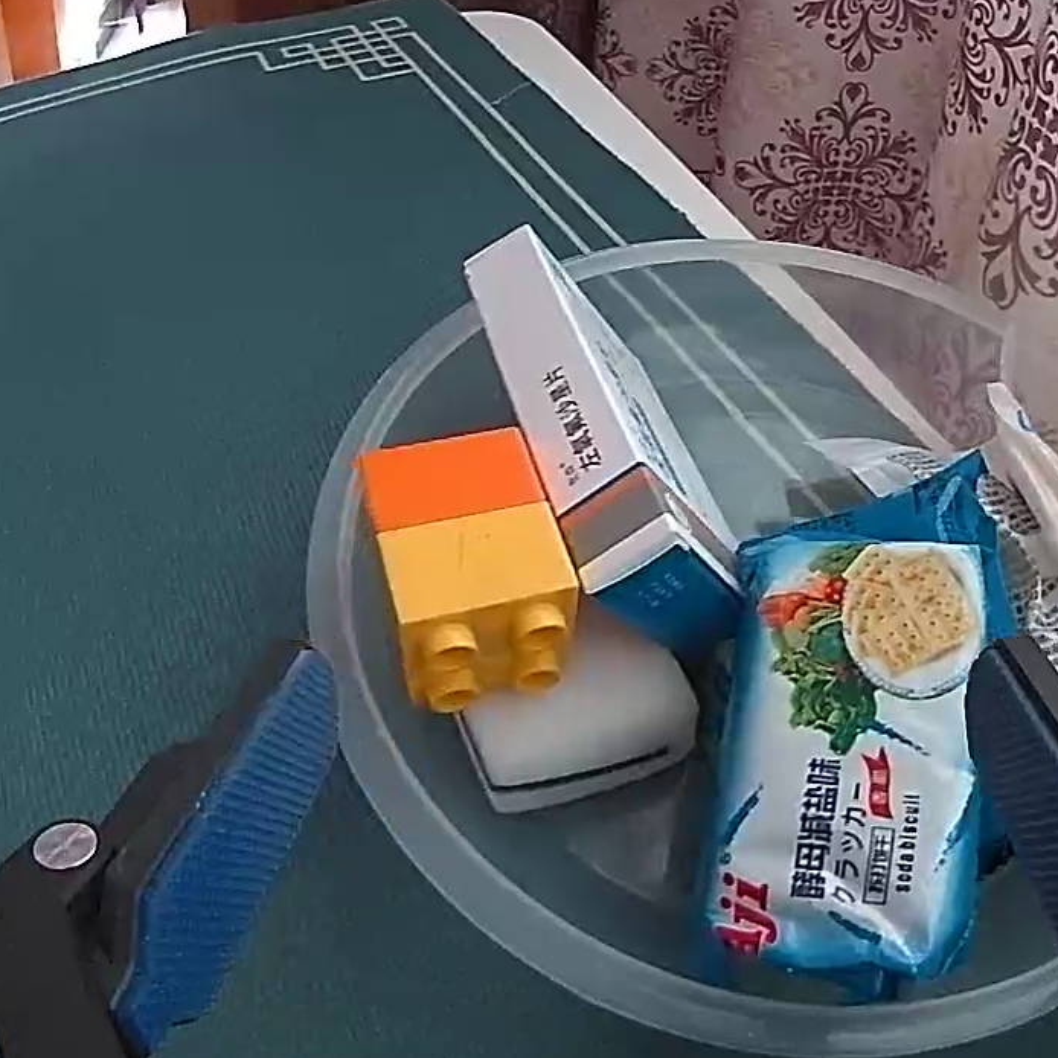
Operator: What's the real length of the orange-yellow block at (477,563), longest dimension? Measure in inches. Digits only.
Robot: 1.8
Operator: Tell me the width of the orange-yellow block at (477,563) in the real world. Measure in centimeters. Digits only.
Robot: 3.1
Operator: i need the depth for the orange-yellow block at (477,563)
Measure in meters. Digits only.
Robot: 0.155
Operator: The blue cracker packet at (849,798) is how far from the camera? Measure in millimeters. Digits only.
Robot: 138
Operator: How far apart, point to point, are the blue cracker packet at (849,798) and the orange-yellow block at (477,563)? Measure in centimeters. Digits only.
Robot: 7.3
